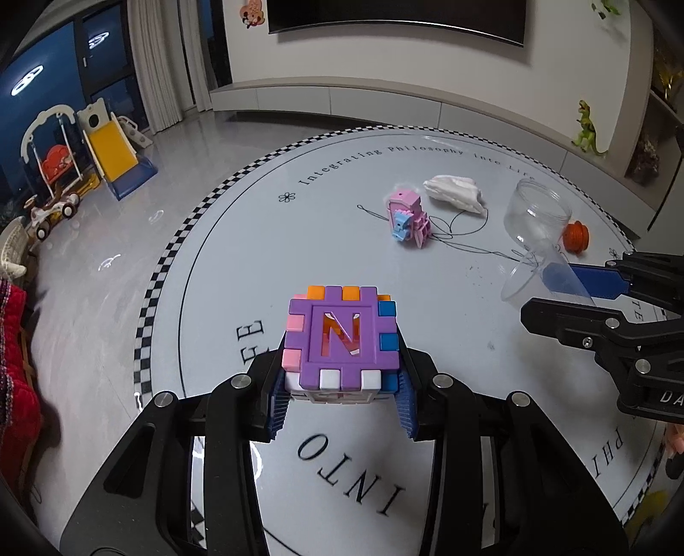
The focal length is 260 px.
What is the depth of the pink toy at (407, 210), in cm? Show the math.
True size ≈ 4.9 cm
Edges: (403, 189), (413, 238)
Apparent size = √((413 − 403)² + (238 − 189)²) = 50 px
Distance = focal length × true size / apparent size = 260 × 4.9 / 50 = 25.5 cm
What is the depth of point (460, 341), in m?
0.20
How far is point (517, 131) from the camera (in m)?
0.87
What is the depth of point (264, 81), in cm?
156.6
